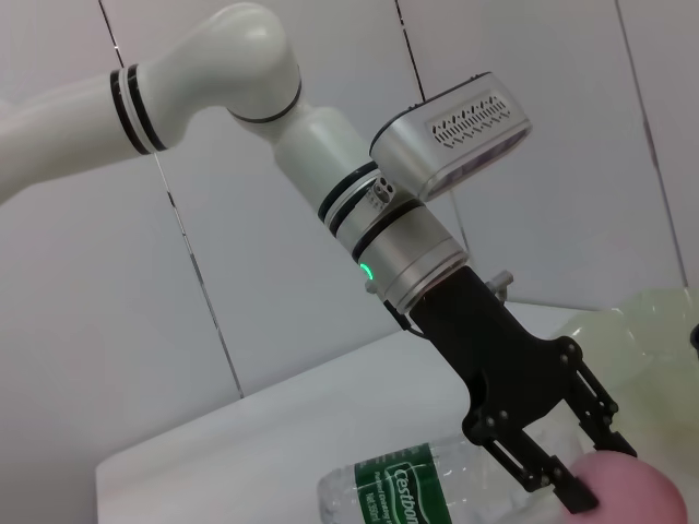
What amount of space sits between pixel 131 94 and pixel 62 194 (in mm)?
472

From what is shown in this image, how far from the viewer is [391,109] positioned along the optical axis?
3.240 ft

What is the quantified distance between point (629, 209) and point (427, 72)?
389 millimetres

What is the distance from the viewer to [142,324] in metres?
0.884

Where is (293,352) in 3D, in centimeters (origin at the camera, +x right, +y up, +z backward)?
(-9.3, -12.9, -96.1)

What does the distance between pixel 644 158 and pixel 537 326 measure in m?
0.252

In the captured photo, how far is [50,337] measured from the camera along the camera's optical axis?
33.28 inches

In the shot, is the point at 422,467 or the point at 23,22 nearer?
the point at 422,467

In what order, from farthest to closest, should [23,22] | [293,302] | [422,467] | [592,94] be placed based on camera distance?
1. [293,302]
2. [23,22]
3. [592,94]
4. [422,467]

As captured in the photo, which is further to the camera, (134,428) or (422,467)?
(134,428)

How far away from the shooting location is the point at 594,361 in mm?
588

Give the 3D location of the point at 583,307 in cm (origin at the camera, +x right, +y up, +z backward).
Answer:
(28.5, -5.5, -83.5)

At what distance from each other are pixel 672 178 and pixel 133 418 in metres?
0.709

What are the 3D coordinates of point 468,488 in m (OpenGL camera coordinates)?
(0.073, -0.147, -0.435)

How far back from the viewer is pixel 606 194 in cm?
73.4

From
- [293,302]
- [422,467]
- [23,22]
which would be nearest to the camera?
[422,467]

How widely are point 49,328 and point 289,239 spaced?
0.332m

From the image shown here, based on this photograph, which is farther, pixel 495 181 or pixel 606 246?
pixel 495 181

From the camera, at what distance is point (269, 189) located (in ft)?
3.070

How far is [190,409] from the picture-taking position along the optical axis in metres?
0.911

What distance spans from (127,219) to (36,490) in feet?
1.187

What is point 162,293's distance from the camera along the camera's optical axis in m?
0.891

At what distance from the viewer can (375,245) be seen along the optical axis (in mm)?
406
